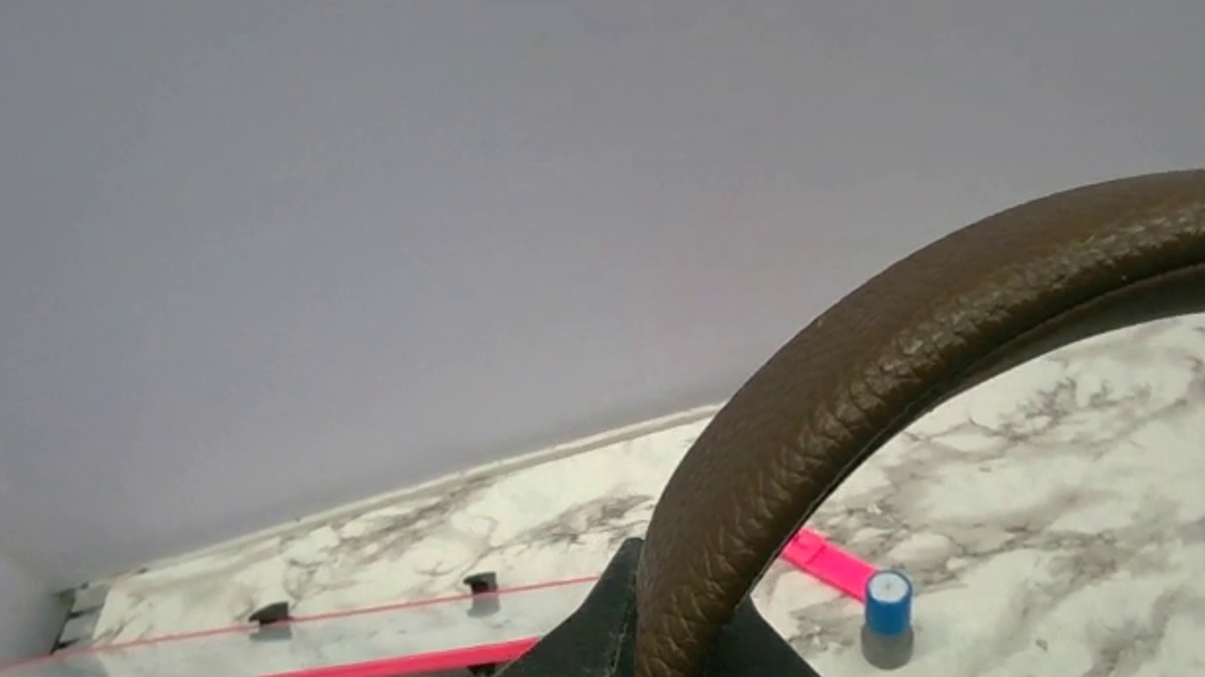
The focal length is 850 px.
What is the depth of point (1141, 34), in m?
0.61
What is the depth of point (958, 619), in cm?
54.5
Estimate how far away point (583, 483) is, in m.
0.68
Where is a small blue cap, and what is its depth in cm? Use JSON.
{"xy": [888, 593], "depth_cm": 49.1}
